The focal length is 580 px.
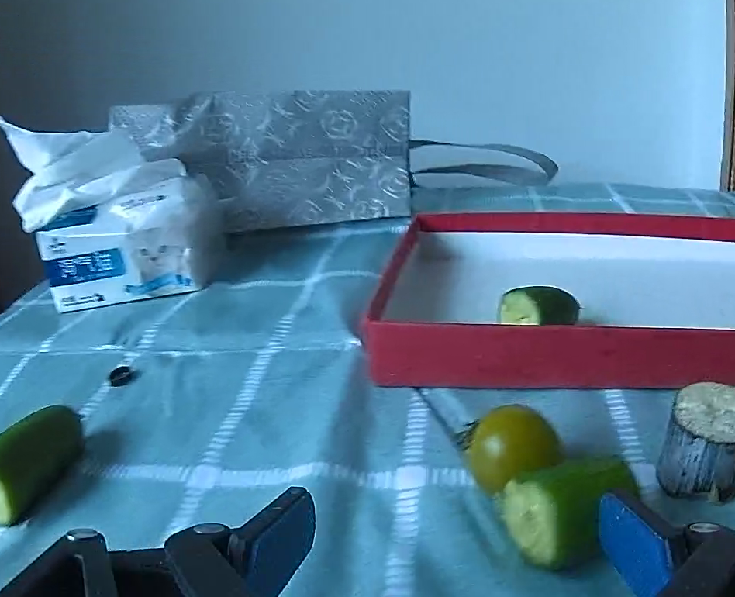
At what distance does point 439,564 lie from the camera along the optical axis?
17.4cm

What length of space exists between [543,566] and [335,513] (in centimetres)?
7.8

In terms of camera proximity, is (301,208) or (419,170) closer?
(301,208)

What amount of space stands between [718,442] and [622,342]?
0.248 ft

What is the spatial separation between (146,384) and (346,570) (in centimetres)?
17.8

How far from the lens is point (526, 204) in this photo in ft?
1.843

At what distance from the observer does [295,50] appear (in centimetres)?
76.6

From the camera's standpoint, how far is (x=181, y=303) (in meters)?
0.404

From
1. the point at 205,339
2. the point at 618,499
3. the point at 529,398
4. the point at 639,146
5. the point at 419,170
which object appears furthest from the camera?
the point at 639,146

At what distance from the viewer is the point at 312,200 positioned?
51.5 centimetres

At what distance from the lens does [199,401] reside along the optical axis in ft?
0.934

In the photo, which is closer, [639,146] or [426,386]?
[426,386]

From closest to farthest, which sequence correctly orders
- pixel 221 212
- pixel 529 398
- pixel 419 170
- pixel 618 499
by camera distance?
pixel 618 499
pixel 529 398
pixel 221 212
pixel 419 170

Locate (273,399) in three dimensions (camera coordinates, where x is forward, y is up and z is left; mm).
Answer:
(278, -48, 47)

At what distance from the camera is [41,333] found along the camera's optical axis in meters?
0.391

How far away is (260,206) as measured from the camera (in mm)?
516

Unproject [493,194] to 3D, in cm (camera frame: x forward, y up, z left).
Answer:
(59.8, 11.1, -13.0)

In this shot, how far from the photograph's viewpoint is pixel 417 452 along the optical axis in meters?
0.229

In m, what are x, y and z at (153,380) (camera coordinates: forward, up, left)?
(0.309, -0.043, 0.122)

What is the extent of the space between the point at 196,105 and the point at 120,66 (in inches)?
15.89

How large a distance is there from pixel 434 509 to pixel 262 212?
1.219 ft
